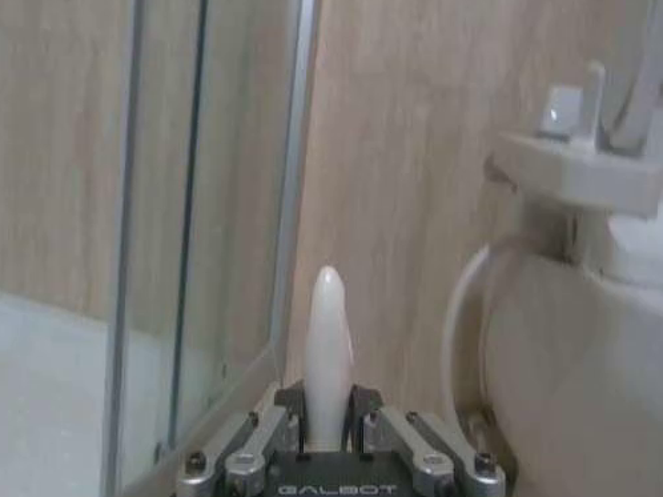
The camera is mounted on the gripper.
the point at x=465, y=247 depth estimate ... 0.785 m
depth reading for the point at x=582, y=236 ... 0.460 m
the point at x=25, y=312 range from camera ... 0.922 m
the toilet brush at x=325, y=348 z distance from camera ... 0.178 m
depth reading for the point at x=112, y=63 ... 0.883 m
